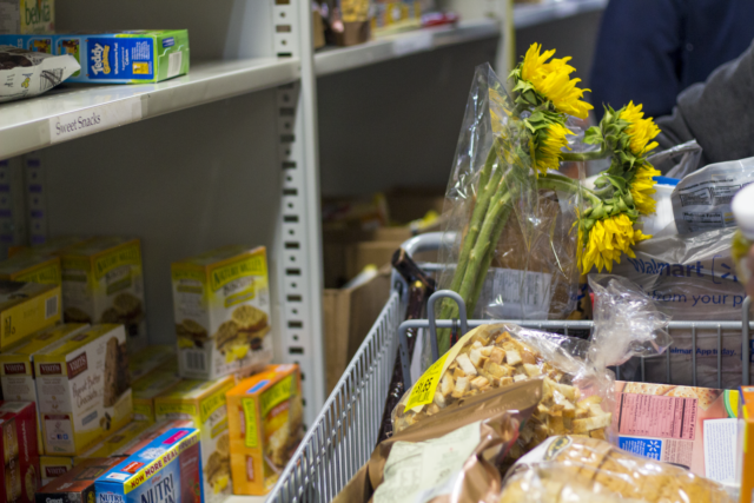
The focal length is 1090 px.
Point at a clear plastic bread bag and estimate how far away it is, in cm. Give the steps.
Pixel: (546, 362)
Edge pixels: (392, 414), (666, 333)
Span in the image = sqrt((666 - 392)**2 + (414 - 333)**2) = 286 px
Physical span ~ 29.1 cm
Depth = focal length * physical span / span in the image = 1090 * 29.1 / 286 = 110.9 cm
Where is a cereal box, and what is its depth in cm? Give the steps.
Pixel: (83, 389)
Edge pixels: (63, 454), (104, 325)
Span in the image = sqrt((104 - 63)**2 + (454 - 325)**2) = 135 px
Physical span ~ 16.1 cm
Depth = focal length * physical span / span in the image = 1090 * 16.1 / 135 = 130.0 cm
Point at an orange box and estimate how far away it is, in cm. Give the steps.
Pixel: (264, 427)
Edge pixels: (249, 494), (278, 365)
Span in the image = sqrt((278 - 249)**2 + (494 - 365)**2) = 132 px
Physical span ~ 17.6 cm
Depth = focal length * physical span / span in the image = 1090 * 17.6 / 132 = 145.3 cm
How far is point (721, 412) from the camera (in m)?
1.119
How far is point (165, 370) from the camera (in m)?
1.524
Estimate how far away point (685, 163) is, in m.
1.354
